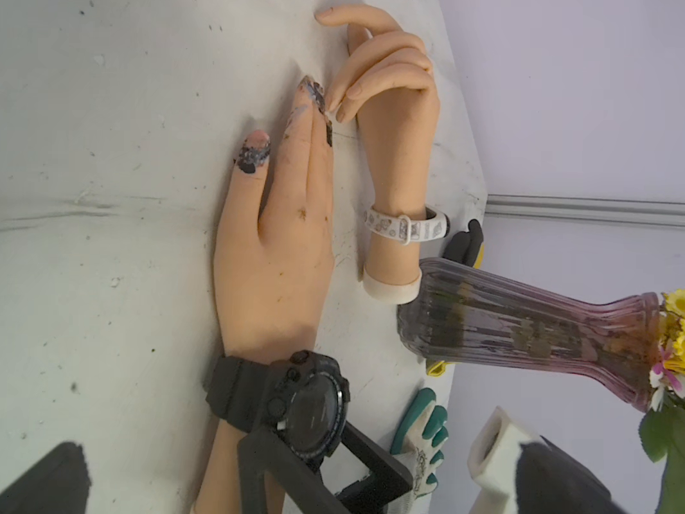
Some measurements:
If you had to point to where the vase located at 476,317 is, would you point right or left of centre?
Right
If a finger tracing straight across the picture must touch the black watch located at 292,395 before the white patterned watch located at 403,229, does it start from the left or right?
Left
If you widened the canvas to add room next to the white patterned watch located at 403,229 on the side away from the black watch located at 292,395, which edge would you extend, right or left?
Right
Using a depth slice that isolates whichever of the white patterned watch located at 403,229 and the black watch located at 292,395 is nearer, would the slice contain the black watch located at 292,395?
Yes
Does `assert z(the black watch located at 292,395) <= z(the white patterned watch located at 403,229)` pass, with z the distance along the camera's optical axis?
Yes
